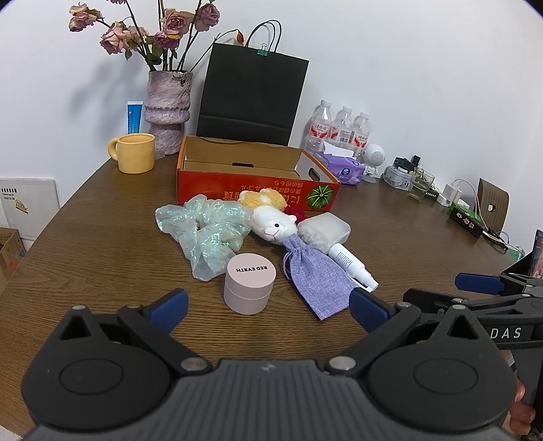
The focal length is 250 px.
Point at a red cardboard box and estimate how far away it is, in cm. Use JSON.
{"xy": [253, 163], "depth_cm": 68.6}
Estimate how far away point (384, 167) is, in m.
0.92
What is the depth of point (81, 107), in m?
0.61
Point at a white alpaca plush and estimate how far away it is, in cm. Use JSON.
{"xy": [274, 225], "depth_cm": 38.4}
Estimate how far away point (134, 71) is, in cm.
59.0
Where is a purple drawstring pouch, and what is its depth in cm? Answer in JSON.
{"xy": [325, 287], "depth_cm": 35.0}
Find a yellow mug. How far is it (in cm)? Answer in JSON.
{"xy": [132, 150], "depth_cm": 49.8}
